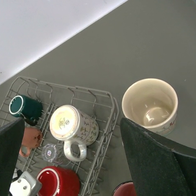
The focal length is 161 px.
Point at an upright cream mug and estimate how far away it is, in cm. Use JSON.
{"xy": [150, 105], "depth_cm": 38.4}
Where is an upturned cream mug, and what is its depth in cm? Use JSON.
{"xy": [72, 125], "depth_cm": 36.6}
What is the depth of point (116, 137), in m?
0.43
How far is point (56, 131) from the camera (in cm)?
37.9
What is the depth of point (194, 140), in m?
0.34
